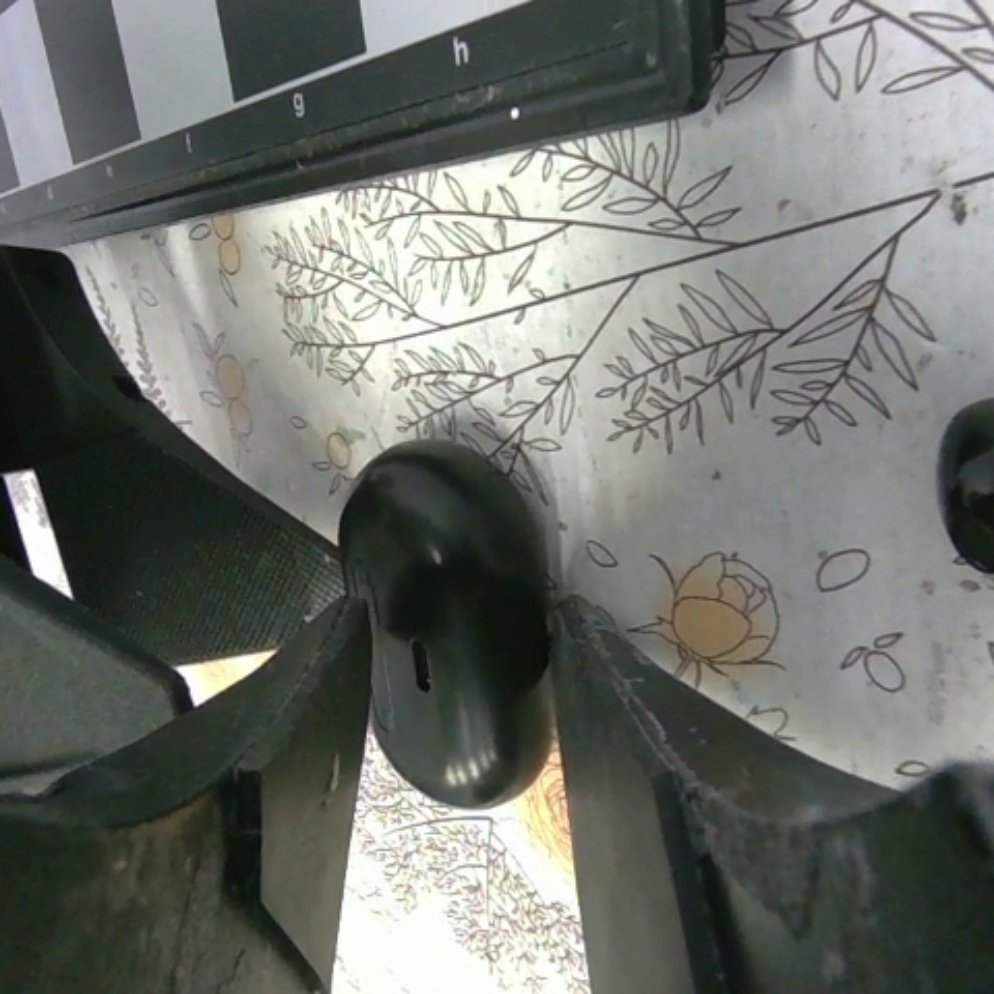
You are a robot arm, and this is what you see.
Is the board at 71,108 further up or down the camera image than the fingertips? up
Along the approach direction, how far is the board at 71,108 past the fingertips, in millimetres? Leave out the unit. 104
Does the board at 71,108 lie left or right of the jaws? left
